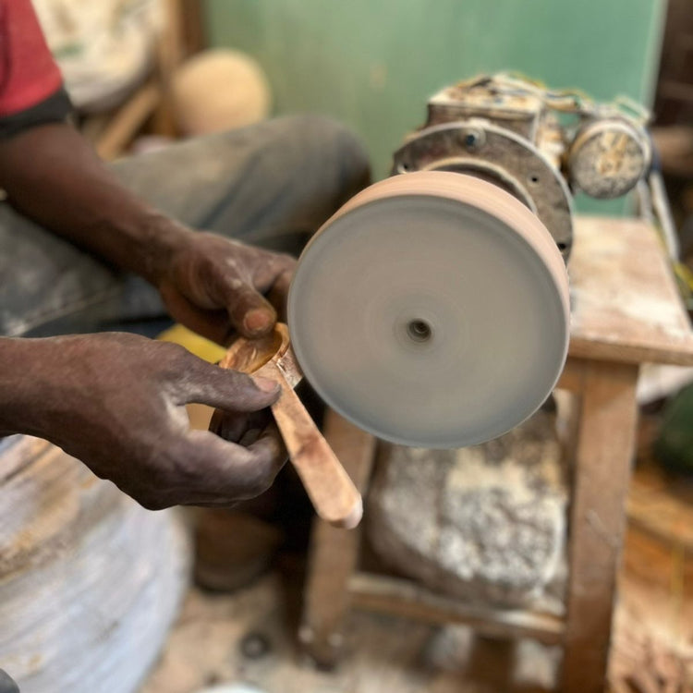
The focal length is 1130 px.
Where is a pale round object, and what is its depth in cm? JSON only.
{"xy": [432, 310], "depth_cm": 85.7}
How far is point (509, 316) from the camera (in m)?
0.848
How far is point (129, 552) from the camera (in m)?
1.138
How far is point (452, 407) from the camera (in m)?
0.892
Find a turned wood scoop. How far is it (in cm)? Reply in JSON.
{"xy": [298, 428], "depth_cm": 84.6}
